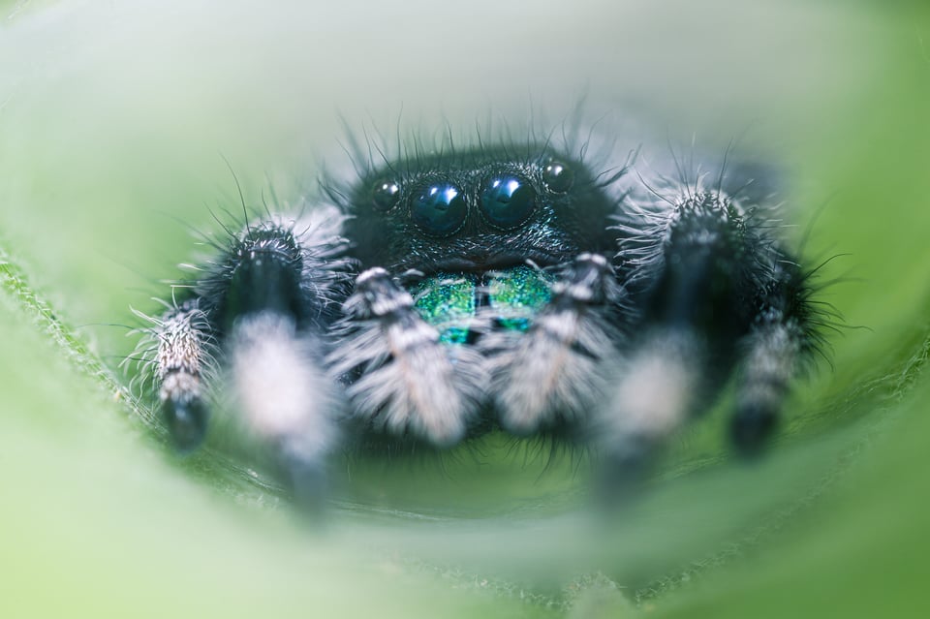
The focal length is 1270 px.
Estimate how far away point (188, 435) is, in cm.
2.0
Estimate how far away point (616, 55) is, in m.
0.023
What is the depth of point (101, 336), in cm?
2.2
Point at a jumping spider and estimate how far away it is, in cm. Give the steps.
Position in the image: (487, 310)
Opposite edges: (143, 339), (807, 286)
Apparent size = sqrt((807 - 143)^2 + (339 - 286)^2) = 666 px
Real size ≈ 1.0 cm
Depth = focal length * real size / apparent size = 1270 * 1.0 / 666 = 1.9 cm
